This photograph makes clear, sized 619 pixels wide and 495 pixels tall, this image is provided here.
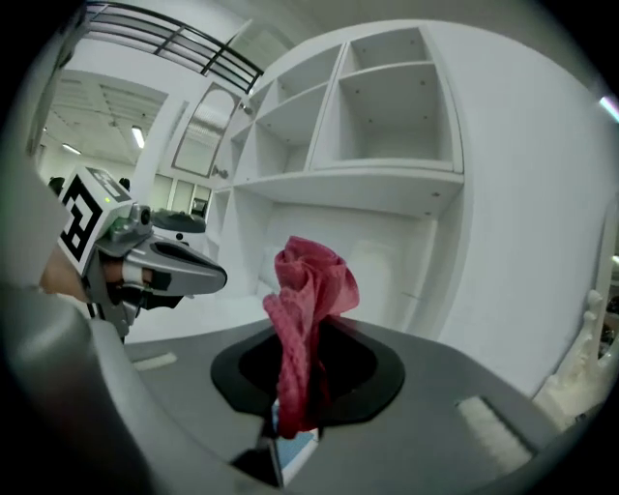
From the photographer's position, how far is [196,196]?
19.499 ft

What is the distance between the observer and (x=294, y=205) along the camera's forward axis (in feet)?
2.138

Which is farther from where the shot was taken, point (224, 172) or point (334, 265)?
point (224, 172)

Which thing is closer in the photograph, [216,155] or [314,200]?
[314,200]

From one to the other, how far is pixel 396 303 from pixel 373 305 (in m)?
0.071

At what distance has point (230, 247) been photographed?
587 millimetres

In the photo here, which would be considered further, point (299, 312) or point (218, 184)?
point (218, 184)

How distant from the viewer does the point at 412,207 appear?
30.0 cm

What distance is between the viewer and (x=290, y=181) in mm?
345

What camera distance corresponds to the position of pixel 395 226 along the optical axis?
1.343ft

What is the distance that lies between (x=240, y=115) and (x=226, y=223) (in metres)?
0.703

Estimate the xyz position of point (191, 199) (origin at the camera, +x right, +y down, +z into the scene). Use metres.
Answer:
(-5.785, -2.078, 5.728)

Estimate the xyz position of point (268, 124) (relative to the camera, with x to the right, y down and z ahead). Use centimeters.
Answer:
(-19.1, -52.4, 52.5)

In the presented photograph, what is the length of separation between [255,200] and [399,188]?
0.589m

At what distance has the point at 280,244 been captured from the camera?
69.0cm

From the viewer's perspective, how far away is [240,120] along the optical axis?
672mm

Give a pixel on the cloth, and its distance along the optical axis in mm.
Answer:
(309,280), 95 mm

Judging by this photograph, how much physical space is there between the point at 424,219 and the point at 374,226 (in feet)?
0.495
